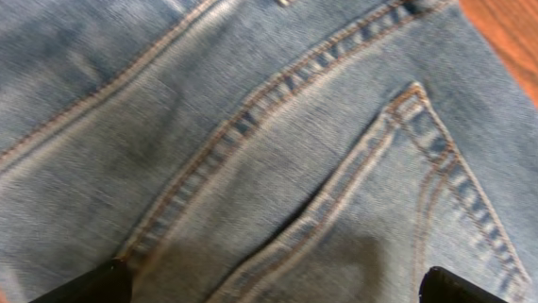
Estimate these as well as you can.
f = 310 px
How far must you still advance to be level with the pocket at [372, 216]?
Roughly 4.9 centimetres.
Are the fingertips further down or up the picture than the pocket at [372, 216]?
Down.
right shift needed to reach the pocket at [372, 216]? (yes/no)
Yes.
